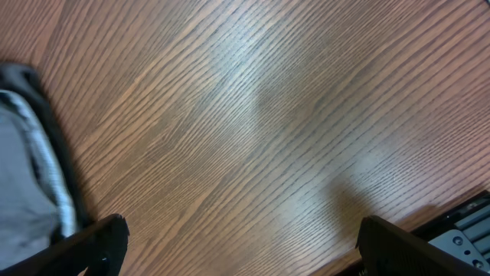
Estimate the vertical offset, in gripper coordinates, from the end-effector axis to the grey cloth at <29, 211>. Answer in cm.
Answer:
down by 18.9 cm
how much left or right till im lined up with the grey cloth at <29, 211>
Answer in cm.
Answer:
left by 33.0 cm
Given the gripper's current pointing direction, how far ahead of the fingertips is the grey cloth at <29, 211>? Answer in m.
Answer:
approx. 0.223 m
